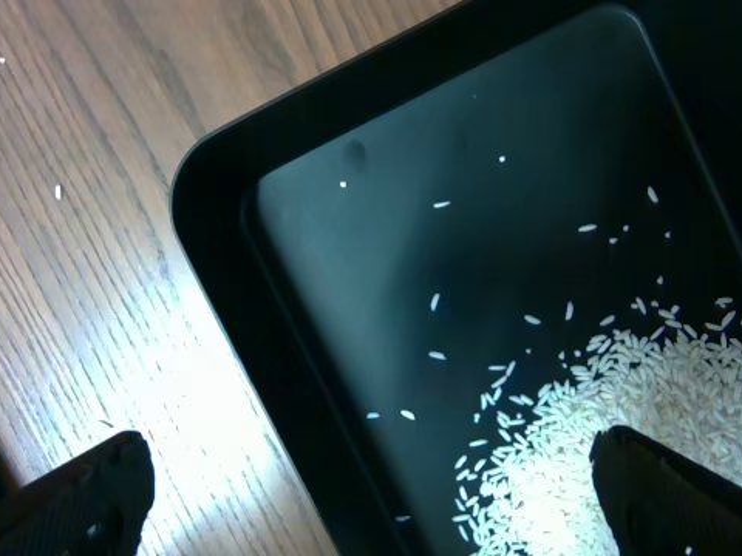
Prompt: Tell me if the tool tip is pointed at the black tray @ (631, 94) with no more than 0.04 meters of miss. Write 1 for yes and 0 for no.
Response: 0

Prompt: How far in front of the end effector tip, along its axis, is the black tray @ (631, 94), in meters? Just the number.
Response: 0.122

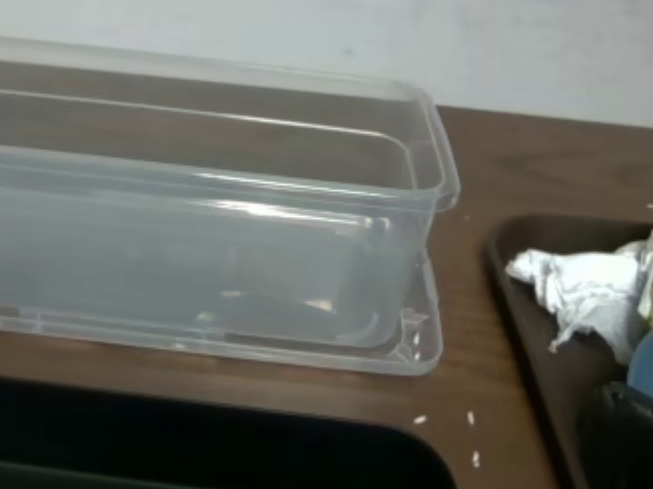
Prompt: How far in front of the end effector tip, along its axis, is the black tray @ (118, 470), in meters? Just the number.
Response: 0.114

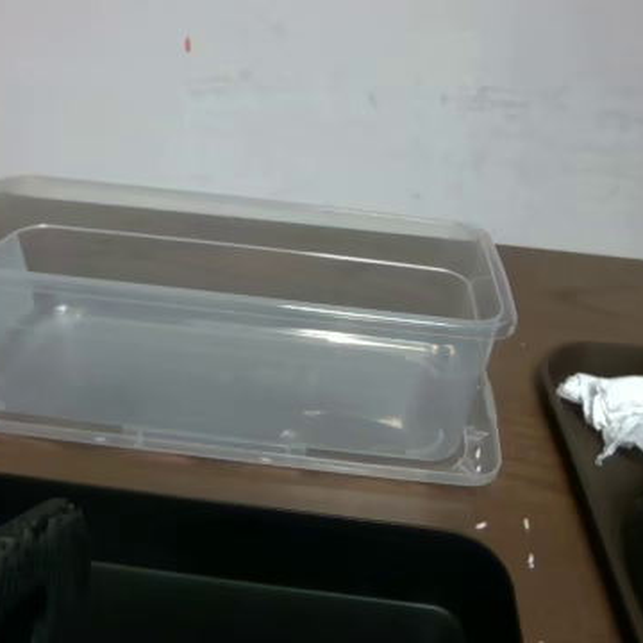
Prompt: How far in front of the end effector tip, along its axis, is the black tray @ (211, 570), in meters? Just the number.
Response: 0.114

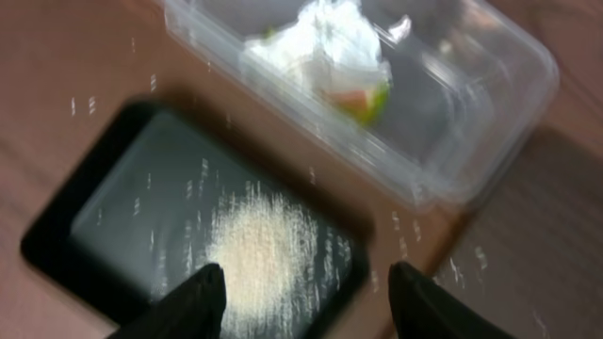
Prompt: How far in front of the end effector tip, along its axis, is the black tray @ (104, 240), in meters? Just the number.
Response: 0.171

